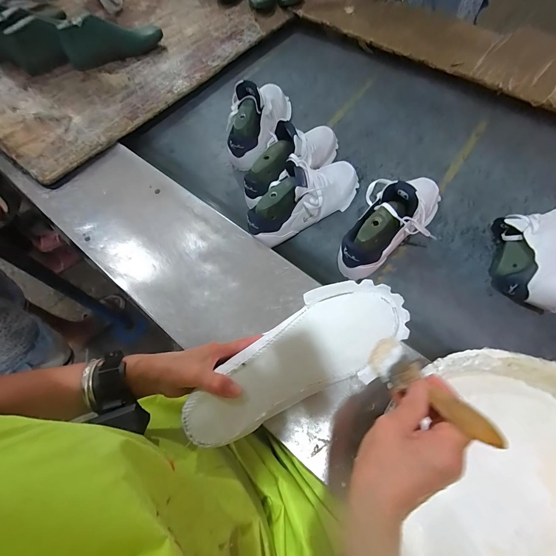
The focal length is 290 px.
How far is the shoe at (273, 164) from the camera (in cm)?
63.8
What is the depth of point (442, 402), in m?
0.261
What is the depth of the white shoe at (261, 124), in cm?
71.9
